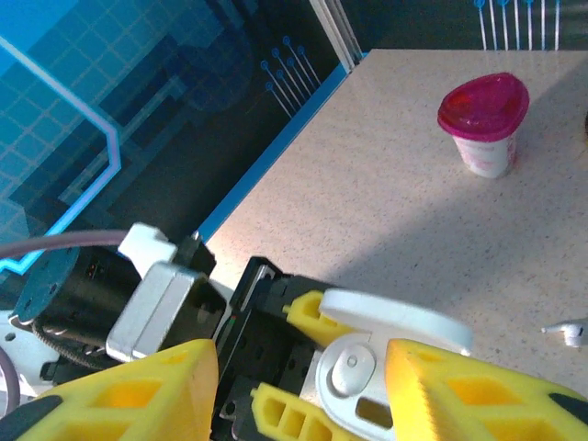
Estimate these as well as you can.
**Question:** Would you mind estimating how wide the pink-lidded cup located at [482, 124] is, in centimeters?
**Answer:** 9.4 centimeters

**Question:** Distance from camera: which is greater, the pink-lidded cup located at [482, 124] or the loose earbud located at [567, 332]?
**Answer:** The pink-lidded cup

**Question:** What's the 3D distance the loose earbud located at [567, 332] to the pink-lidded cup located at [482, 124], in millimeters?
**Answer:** 230 millimeters

